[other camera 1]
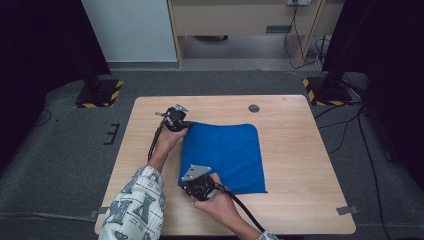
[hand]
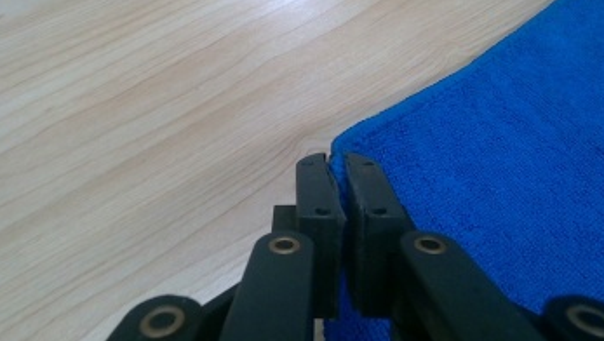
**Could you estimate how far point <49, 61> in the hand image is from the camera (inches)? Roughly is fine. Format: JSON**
{"result_in": 7}

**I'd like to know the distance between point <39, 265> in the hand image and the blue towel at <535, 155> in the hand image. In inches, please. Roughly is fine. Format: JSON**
{"result_in": 8}

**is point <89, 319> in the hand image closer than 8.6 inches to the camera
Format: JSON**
{"result": true}

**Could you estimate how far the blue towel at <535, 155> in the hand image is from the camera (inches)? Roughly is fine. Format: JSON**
{"result_in": 7}

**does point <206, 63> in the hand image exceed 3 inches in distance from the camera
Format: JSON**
{"result": true}

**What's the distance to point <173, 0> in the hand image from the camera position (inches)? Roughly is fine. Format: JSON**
{"result_in": 8}

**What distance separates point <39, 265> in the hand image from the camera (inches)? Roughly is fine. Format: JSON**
{"result_in": 6}

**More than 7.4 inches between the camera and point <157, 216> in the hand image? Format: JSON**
{"result": false}

